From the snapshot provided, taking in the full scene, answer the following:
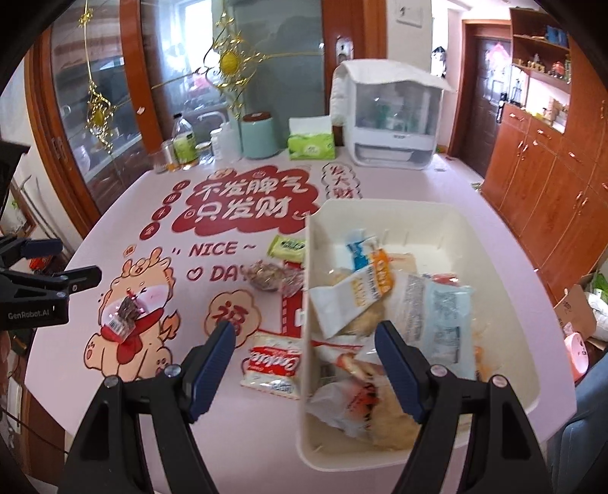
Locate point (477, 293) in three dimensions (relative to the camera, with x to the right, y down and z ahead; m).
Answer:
(0.236, 0.044, 0.253)

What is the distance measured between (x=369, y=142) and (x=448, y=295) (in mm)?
433

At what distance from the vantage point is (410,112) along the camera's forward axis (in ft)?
1.497

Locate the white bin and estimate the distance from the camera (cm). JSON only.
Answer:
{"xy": [380, 207], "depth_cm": 31.7}

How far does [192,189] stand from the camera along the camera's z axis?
1.807 ft

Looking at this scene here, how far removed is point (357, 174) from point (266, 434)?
55.9 centimetres

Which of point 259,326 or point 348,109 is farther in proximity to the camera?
point 348,109

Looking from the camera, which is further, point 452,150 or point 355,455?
point 452,150

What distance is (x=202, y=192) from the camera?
1.745 feet

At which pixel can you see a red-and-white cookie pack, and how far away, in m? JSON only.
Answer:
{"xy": [274, 367], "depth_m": 0.233}

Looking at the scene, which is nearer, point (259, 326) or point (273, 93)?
point (259, 326)

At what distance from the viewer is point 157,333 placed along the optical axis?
0.276 meters

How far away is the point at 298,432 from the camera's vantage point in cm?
13.1

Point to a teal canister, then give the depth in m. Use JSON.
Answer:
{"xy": [260, 135], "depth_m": 0.585}

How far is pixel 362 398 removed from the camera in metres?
0.177

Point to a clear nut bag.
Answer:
(266, 276)

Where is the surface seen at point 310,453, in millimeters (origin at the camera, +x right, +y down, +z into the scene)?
(4, 145, 130)

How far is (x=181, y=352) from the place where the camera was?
258mm

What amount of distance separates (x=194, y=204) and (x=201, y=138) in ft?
1.069

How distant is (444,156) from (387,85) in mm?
2854

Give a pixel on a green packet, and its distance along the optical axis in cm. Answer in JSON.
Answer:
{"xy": [287, 247], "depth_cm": 35.5}

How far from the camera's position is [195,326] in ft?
0.933
